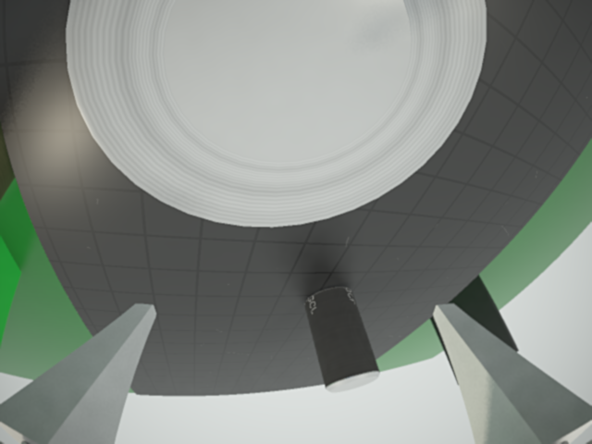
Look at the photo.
Q1. Who's farther from the camera here, the plate near (272, 97) or the can near (340, 339)?
A1. can

Q2. Estimate depth: the surface at (129, 282). (in cm) Digits only.
A2. 28.4

Q3. Depth estimate for the surface at (470, 163), please. (in cm) Digits only.
A3. 25.8

Q4. If you stretched a string from the can near (340, 339) straight to the surface at (129, 282), how long would it be (cm)? Digits only.
A4. 24.0

Q5. what depth is the surface at (192, 44) at
(in cm) Digits only.
A5. 14.0

Q6. which of the surface at (187, 254) and the surface at (310, 10) does the camera see from farther away
A6. surface at (187, 254)

